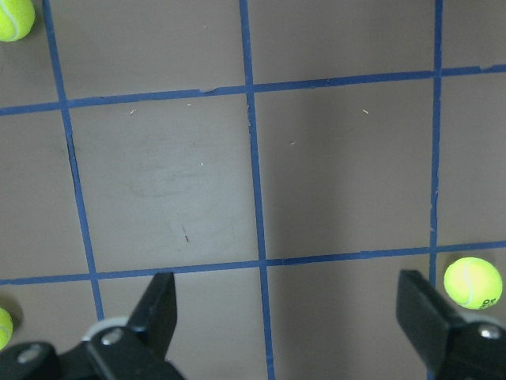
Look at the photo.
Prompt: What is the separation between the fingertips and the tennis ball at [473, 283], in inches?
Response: 16 in away.

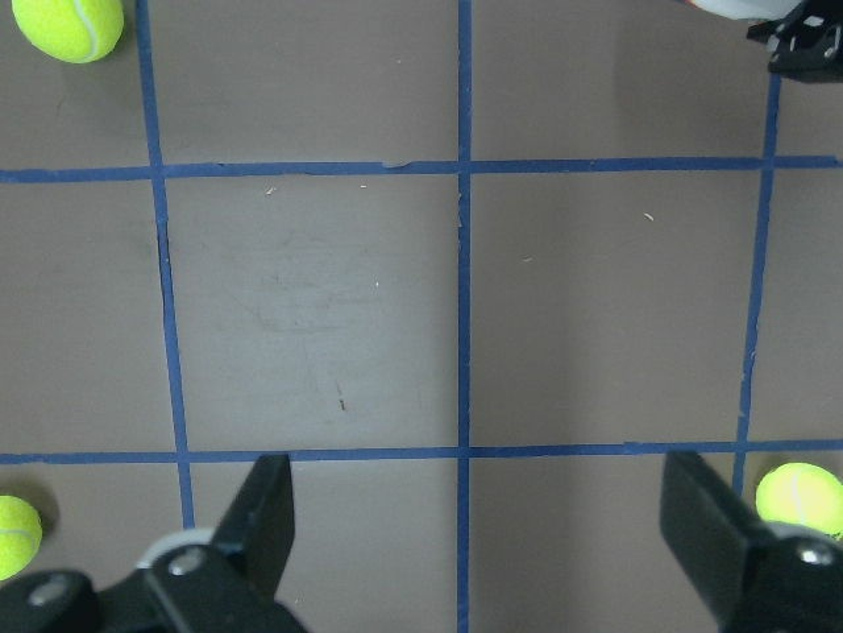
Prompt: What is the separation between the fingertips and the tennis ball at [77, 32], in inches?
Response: 17 in away.

